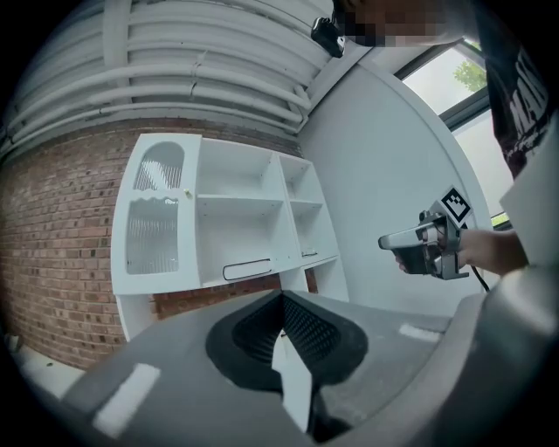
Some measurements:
Query: How far away from the viewer does the book at (246, 269) sit?
[a] 16.0 inches [b] 9.7 inches [c] 26.1 inches [d] 42.8 inches
Result: [a]
Query: How far away from the viewer does the spot at (382, 132) sit?
[a] 18.5 inches [b] 26.1 inches
Result: [b]
Query: How far away from the viewer does the spot at (386, 253) sit?
[a] 28.1 inches [b] 50.2 inches
Result: [a]
